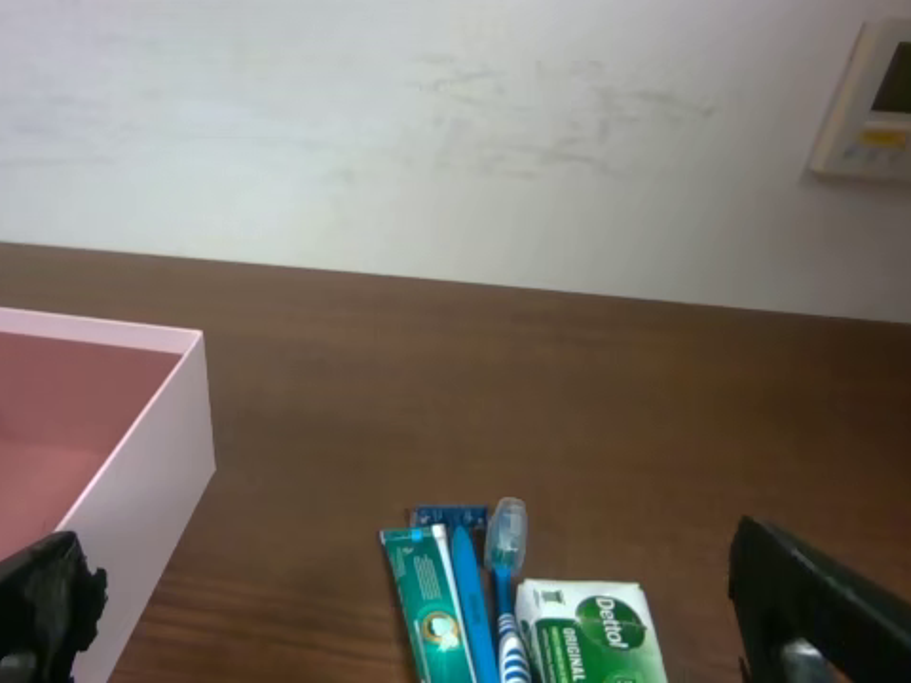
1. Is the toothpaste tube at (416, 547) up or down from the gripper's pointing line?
down
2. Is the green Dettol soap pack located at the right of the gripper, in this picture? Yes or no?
yes
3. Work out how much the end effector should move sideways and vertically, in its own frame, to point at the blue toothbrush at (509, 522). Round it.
2 inches right, 5 inches down
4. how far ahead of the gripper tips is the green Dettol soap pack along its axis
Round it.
4 inches
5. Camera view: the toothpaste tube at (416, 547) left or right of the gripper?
right
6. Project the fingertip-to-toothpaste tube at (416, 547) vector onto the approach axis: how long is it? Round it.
6 inches
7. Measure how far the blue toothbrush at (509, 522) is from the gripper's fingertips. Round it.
9 inches
